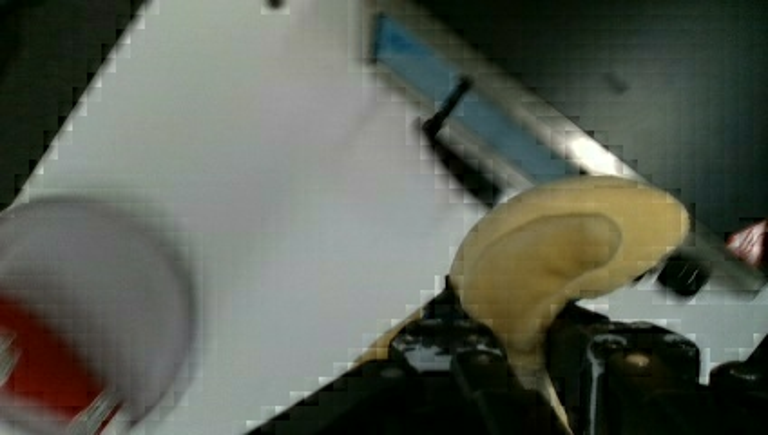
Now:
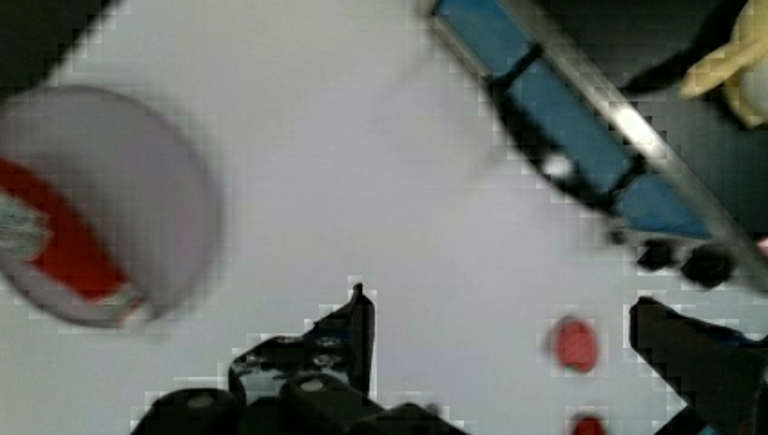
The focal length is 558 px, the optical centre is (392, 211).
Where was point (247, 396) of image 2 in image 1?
on the gripper
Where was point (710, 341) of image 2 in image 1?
on the gripper
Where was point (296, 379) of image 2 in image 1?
on the gripper
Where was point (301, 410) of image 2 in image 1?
on the gripper
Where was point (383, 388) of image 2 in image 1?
hidden
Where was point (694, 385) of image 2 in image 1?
on the gripper
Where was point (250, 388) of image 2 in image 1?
on the gripper
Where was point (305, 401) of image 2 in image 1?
on the gripper
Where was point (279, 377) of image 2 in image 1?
on the gripper
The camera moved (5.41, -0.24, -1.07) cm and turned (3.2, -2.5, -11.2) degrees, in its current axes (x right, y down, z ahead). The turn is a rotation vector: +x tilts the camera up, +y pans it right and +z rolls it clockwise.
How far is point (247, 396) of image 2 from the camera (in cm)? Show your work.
Same point in image 1: it moves with the camera, so can't triangulate
Depth by eye ≈ 10.8 cm
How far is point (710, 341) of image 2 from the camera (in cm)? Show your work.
Same point in image 1: it moves with the camera, so can't triangulate
Depth by eye ≈ 13.1 cm
